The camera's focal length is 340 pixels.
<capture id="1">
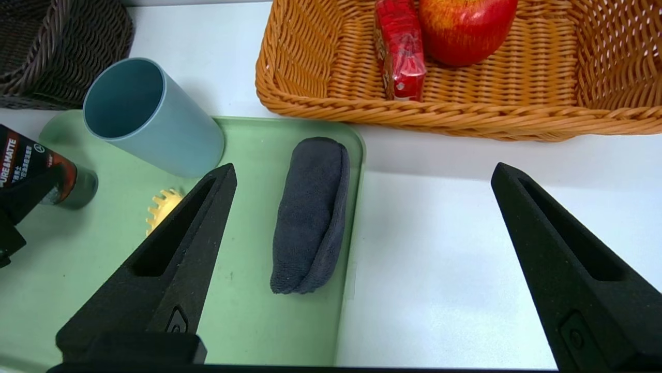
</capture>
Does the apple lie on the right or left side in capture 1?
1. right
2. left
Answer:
1.
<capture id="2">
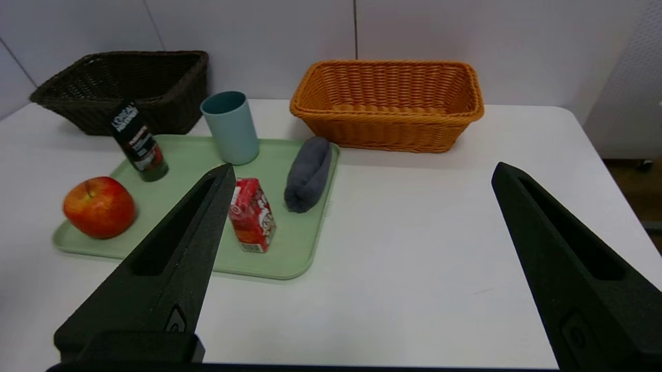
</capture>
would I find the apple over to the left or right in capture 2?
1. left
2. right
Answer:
1.
